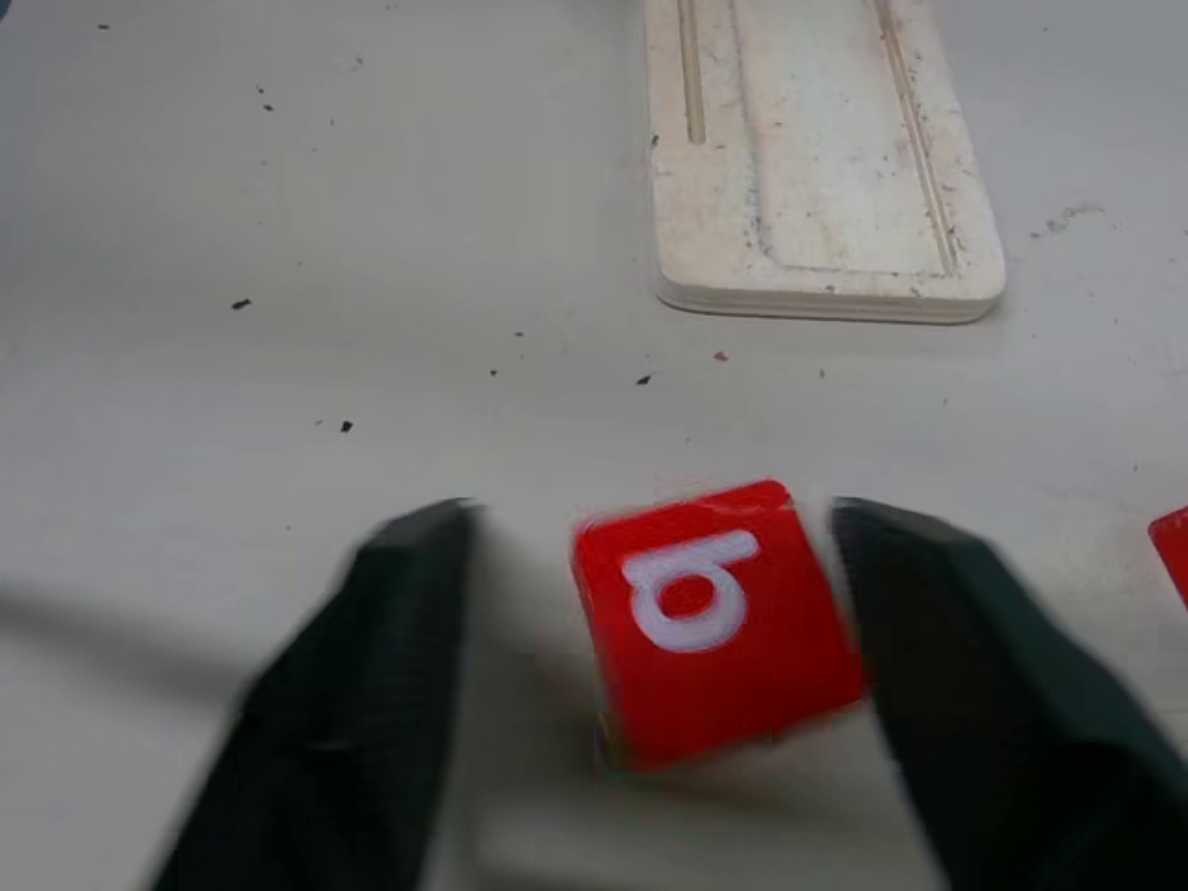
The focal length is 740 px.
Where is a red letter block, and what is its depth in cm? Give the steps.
Pixel: (715, 626)
Edges: (688, 501), (747, 739)
Size in the image = √((747 − 688)² + (739 − 501)²) = 245 px
Physical size ≈ 3.1 cm
Distance = focal length × physical size ÷ size in the image = 740 × 3.1 ÷ 245 = 9.4 cm
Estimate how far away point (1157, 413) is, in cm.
11.5
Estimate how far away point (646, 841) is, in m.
0.086
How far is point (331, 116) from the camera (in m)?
0.134
